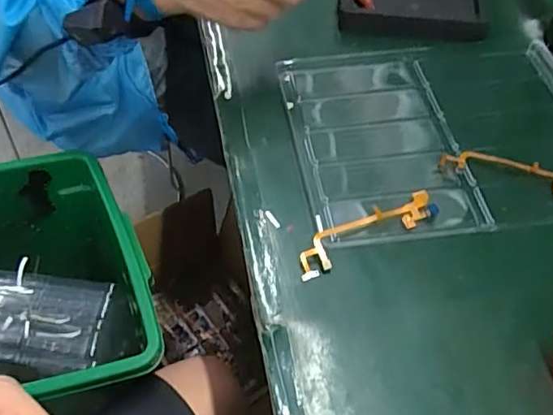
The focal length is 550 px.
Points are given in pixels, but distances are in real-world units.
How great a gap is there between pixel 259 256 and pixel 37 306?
30.0 centimetres

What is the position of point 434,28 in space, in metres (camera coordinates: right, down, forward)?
(0.168, -0.190, 0.619)

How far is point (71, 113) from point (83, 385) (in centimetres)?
52.4

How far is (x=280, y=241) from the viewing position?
441 mm

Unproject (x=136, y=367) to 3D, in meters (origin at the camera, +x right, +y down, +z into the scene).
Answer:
(-0.136, 0.156, 0.513)

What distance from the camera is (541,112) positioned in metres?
0.553

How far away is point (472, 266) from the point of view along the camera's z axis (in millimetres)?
440

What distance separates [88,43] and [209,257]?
0.607m

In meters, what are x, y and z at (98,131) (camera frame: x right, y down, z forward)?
(-0.310, -0.130, 0.936)

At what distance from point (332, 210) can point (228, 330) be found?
604 millimetres

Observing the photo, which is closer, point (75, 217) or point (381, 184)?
point (381, 184)

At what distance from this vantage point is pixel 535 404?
0.382 metres

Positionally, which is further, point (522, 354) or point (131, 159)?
point (131, 159)

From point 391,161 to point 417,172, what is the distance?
0.025 metres

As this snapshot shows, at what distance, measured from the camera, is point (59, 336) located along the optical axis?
566 mm

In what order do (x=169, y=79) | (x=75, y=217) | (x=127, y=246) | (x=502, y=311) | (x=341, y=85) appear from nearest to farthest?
(x=502, y=311) < (x=341, y=85) < (x=127, y=246) < (x=75, y=217) < (x=169, y=79)

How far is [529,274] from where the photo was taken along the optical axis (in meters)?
0.440

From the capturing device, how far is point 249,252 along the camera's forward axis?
0.433 metres

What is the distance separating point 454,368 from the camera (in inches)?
15.36

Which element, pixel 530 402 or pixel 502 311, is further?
pixel 502 311

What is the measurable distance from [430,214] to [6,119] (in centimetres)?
118.6

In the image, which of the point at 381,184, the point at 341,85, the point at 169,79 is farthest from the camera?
the point at 169,79

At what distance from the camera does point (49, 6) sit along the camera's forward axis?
57.5 centimetres
